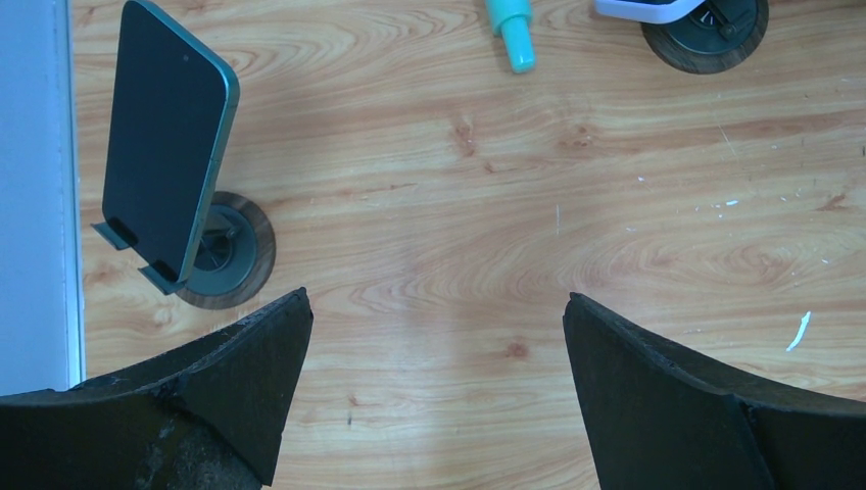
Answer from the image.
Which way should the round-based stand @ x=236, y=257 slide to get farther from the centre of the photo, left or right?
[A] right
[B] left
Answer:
B
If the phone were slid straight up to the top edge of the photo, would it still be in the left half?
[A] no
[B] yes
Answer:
B
